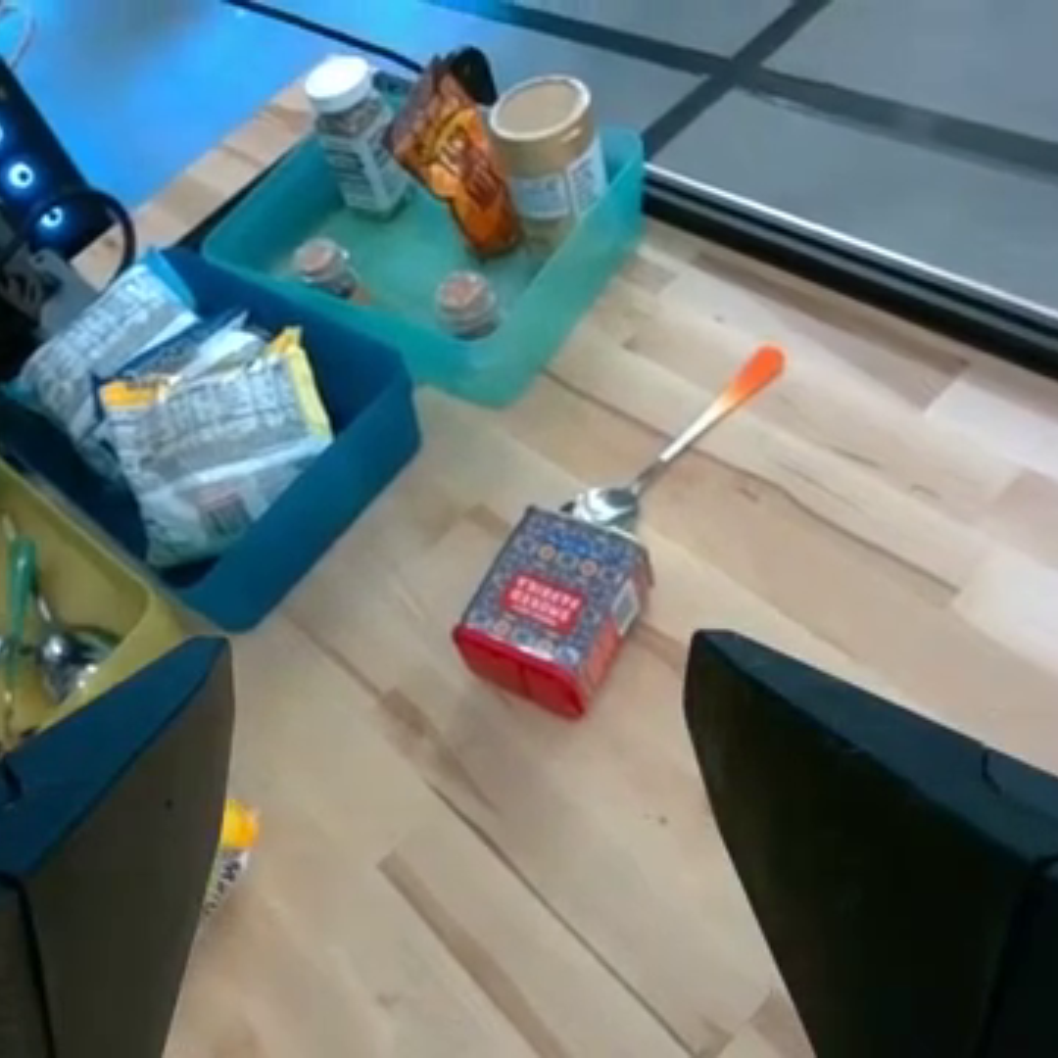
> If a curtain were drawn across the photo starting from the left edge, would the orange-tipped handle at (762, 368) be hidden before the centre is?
no
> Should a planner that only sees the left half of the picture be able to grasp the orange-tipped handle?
no
